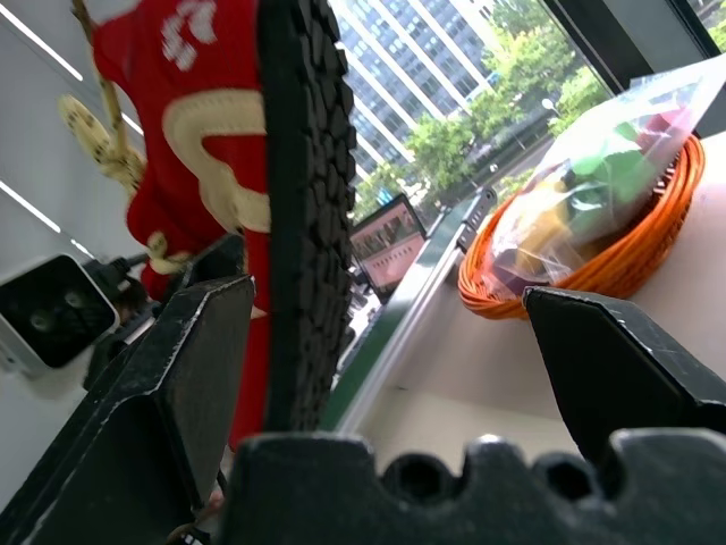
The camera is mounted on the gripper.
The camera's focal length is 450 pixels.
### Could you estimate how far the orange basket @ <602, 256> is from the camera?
31.4 cm

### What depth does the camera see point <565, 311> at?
8.8 cm

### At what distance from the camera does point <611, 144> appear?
33.8 cm

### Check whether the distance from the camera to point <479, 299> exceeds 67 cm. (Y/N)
N

